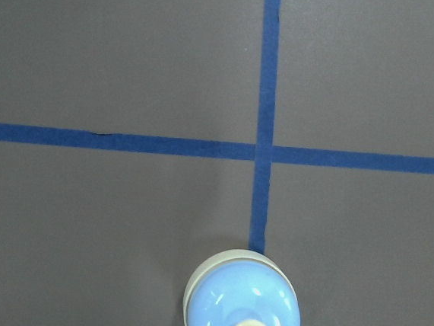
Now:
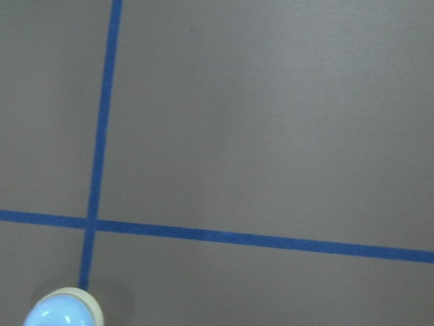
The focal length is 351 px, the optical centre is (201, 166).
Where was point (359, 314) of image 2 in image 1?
out of view
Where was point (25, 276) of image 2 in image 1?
[162, 236]
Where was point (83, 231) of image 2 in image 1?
[253, 163]
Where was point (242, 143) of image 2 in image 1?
out of view
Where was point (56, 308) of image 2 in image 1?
[251, 281]
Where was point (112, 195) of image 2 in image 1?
[295, 108]
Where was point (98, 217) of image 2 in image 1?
[274, 142]
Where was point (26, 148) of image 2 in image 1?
[154, 32]
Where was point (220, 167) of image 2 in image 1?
out of view
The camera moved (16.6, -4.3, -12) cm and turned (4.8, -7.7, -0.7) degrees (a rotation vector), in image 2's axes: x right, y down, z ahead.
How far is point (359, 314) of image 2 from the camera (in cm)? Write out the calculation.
Match in image 1: out of view, so can't triangulate
Depth by eye ≈ 29.9 cm
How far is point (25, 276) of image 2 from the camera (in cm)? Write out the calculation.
Match in image 1: (162, 236)
Lens distortion: small
Corrected for the turn = (162, 236) rotated by (-4.8, 7.7, 0.7) degrees = (208, 266)
Parallax in x = 208 - 25 = 183 px
Pixels from centre = 208 - 201 = 7 px
Depth = (focal length · move right - pixels from centre · move ahead) / parallax = (351 · 16.6 - 7 · (-12)) / 183 = (5826.6 - (-84)) / 183 = 5910.6 / 183 = 32.3 cm
